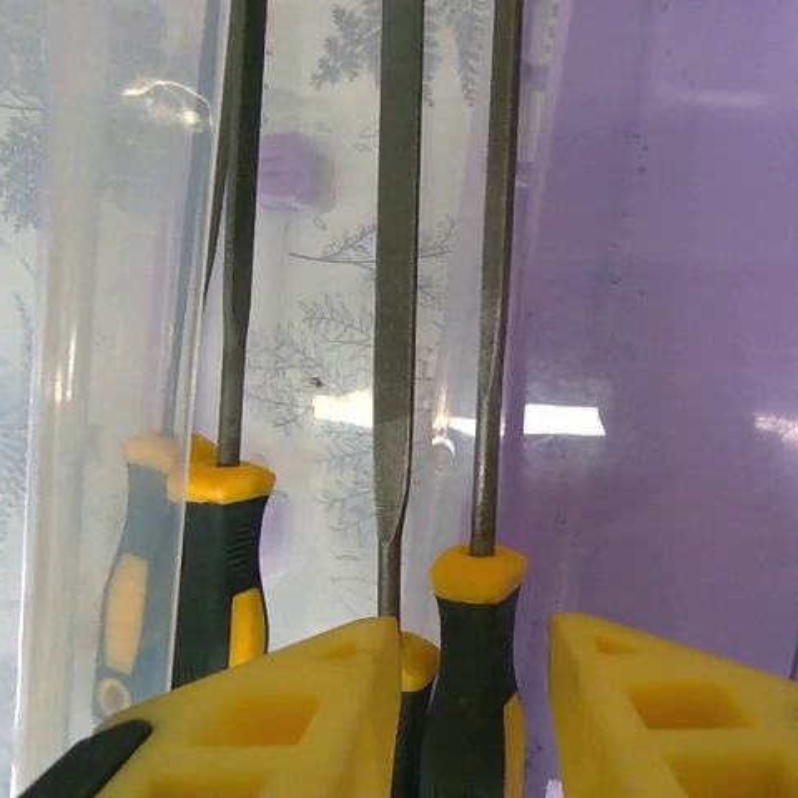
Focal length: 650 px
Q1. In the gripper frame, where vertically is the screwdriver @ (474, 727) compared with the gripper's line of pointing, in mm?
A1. Nudge it 15mm down.

